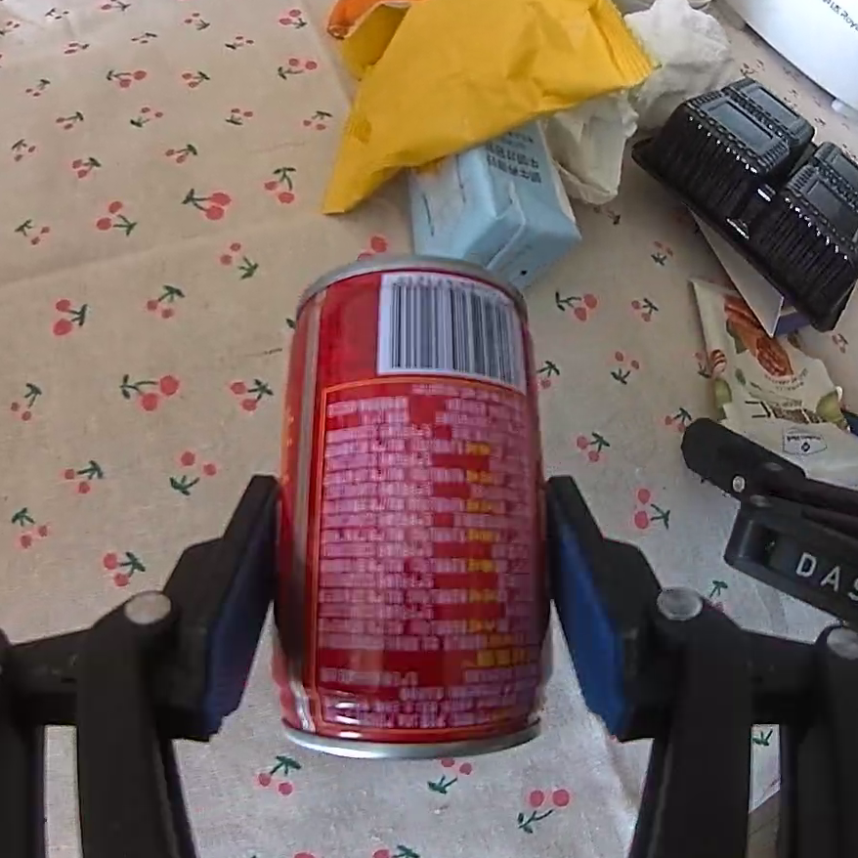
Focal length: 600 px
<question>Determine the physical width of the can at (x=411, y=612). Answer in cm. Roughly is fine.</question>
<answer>About 4 centimeters.</answer>
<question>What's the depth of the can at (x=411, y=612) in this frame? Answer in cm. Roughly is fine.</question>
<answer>The depth is 8 centimeters.</answer>
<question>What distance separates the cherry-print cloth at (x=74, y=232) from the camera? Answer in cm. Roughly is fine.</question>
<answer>The cherry-print cloth at (x=74, y=232) sits about 19 centimeters away.</answer>
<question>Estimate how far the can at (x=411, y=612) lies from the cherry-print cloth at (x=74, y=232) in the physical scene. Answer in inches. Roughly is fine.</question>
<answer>Straight line: 7 inches.</answer>
